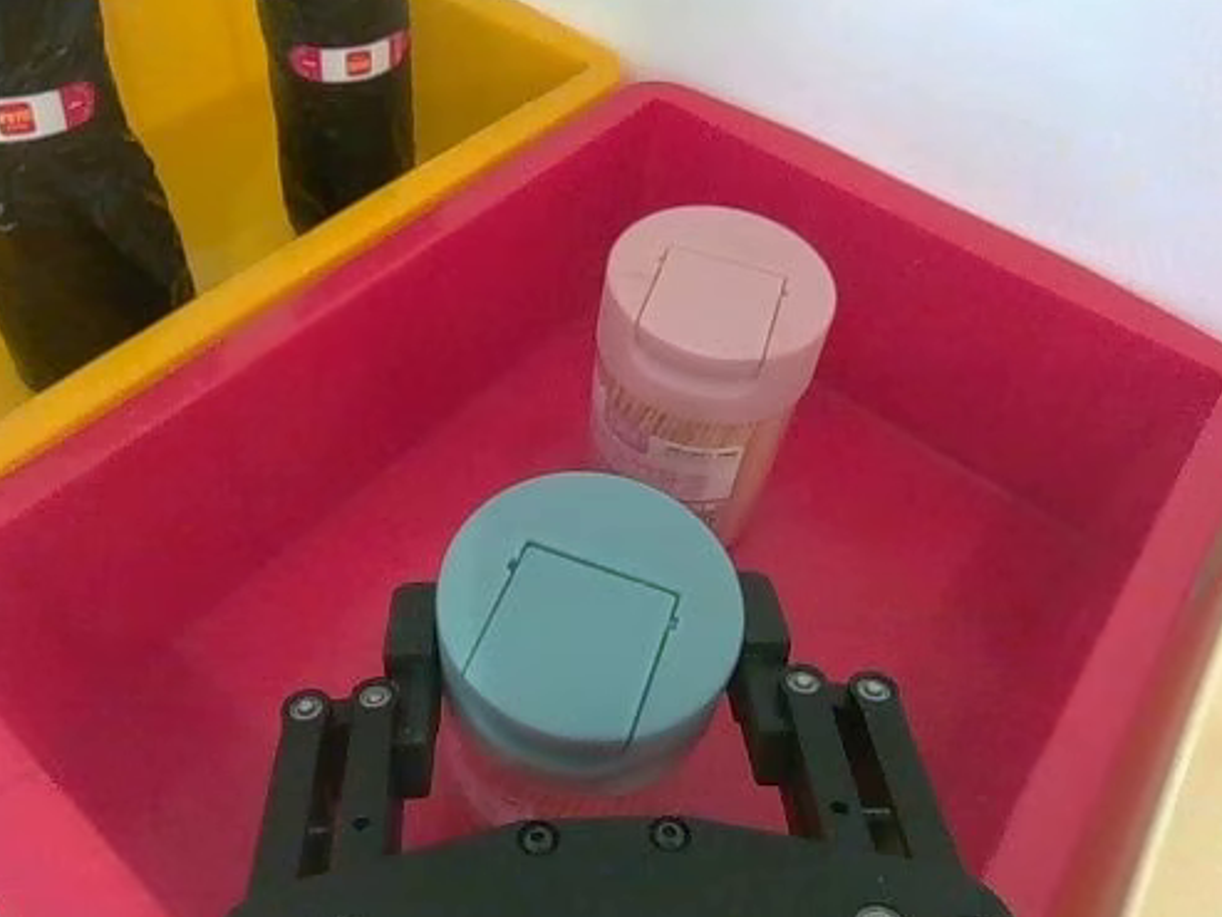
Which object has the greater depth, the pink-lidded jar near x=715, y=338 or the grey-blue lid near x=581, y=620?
The pink-lidded jar
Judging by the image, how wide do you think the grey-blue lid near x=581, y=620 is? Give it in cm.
Approx. 4.7 centimeters
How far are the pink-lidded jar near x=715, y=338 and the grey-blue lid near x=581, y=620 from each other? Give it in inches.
Approx. 2.8 inches
